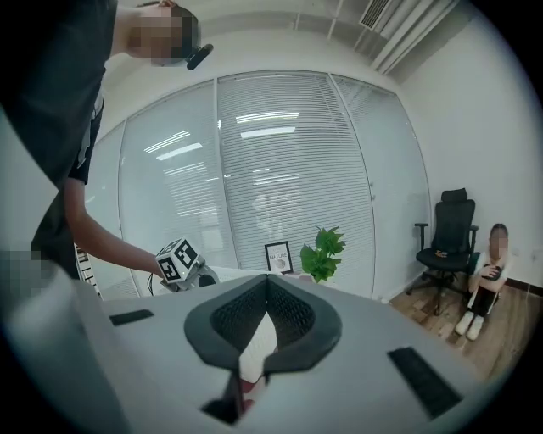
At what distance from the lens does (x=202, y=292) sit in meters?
0.074

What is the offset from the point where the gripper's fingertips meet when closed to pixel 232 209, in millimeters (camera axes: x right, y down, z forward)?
(-236, -77, 722)

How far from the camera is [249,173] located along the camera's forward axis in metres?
0.831

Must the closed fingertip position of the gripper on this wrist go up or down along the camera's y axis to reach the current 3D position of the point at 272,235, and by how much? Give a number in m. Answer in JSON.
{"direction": "down", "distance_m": 0.091}

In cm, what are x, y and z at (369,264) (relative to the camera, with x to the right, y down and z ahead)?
(81.6, 42.2, 85.0)

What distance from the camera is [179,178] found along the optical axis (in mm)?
810

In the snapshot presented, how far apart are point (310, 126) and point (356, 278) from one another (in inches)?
48.82

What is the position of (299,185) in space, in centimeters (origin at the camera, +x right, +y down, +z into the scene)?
(19.8, -19.0, 83.9)

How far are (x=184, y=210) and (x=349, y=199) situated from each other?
119.5 cm

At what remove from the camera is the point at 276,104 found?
83.4 cm

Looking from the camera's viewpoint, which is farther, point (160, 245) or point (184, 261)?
point (160, 245)

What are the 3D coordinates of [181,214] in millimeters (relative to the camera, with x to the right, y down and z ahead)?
(-634, 5, 813)

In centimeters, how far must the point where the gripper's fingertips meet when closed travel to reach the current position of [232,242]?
75.2

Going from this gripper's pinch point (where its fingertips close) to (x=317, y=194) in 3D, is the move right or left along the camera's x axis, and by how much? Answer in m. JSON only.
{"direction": "right", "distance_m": 0.336}

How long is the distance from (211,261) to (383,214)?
139.0cm

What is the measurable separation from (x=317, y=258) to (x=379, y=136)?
48.86 inches

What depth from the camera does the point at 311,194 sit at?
0.840 m

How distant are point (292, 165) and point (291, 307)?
34.18 inches

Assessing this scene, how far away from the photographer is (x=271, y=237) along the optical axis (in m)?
0.834

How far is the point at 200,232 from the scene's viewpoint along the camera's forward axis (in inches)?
32.30

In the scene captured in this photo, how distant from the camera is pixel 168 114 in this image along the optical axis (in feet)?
2.614

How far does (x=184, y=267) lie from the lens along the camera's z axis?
23.1 cm

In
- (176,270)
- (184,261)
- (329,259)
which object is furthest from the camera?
(329,259)

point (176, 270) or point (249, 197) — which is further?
point (249, 197)

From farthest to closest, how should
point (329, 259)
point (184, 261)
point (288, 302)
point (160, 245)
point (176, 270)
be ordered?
point (160, 245) → point (329, 259) → point (184, 261) → point (176, 270) → point (288, 302)

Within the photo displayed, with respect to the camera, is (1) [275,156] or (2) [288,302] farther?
(1) [275,156]

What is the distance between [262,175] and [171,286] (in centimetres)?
75.5
